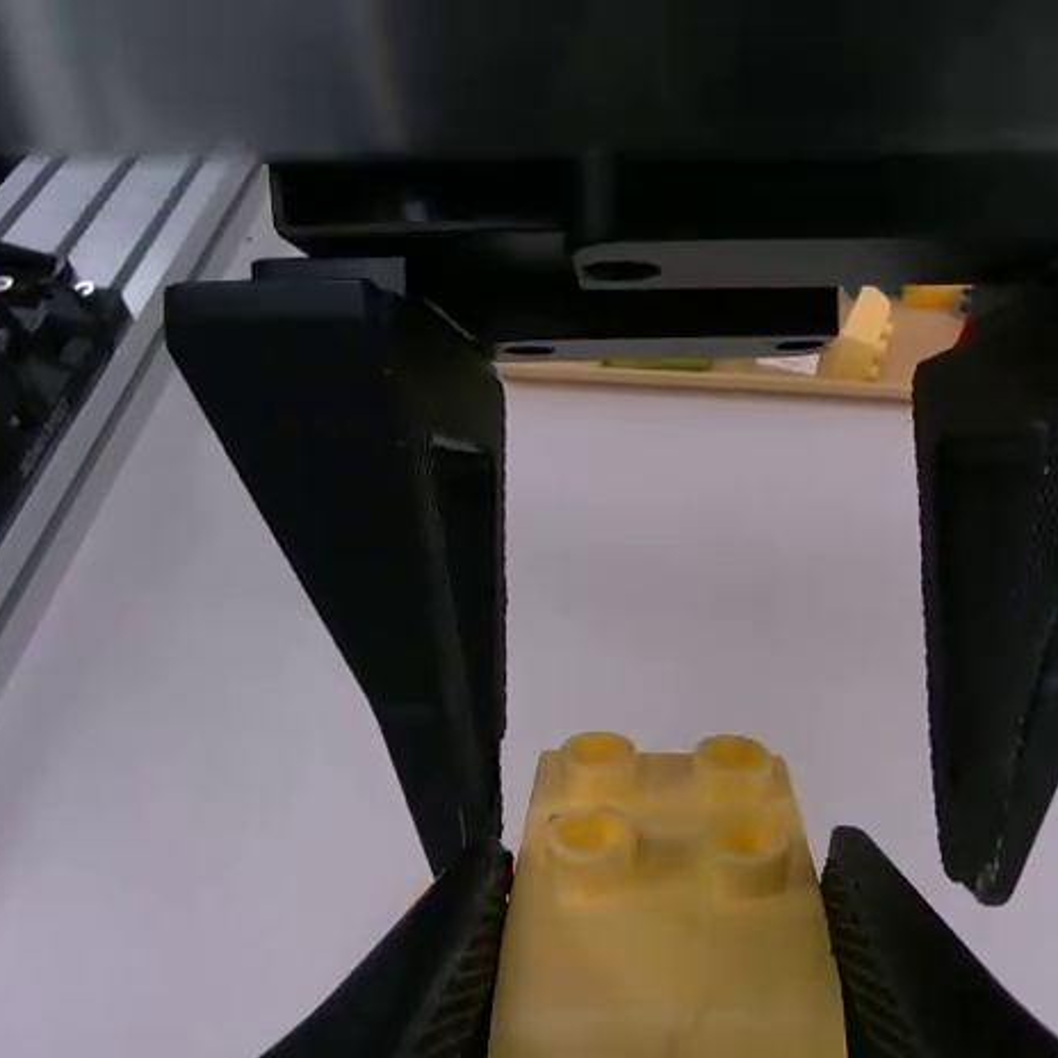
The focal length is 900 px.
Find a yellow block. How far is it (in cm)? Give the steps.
Location: (664, 963)
Opposite edges: (509, 914), (822, 914)
Span in the image = 822 - 509 = 313 px
Physical span: about 3.1 cm
Distance = focal length * physical span / span in the image = 900 * 3.1 / 313 = 8.9 cm
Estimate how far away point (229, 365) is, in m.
0.079
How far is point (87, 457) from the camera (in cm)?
41.8
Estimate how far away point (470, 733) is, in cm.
9.7
